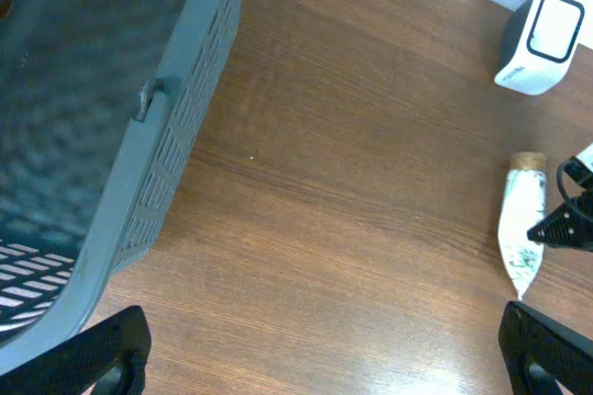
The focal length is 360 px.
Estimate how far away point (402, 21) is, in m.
0.554
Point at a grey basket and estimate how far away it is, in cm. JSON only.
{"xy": [82, 143], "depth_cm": 43.1}
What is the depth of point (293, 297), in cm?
46.6
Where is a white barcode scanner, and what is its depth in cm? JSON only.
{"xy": [539, 38], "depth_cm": 51.3}
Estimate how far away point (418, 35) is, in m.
0.556
